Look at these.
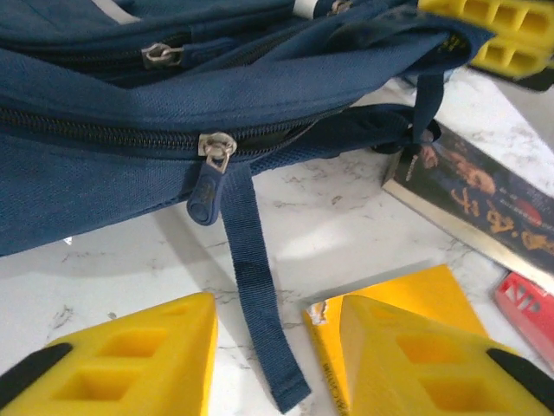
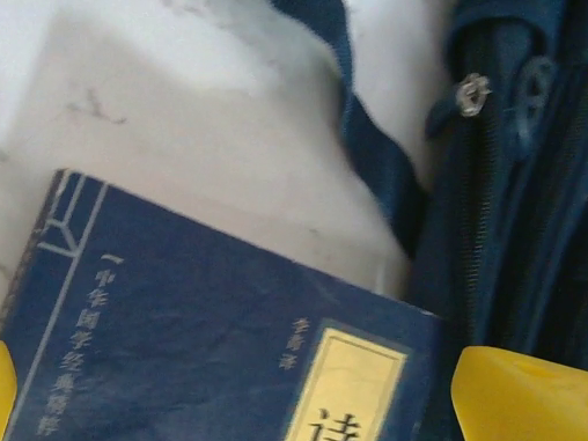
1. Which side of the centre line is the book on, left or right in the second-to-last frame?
right
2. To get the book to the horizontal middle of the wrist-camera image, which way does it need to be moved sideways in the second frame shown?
right
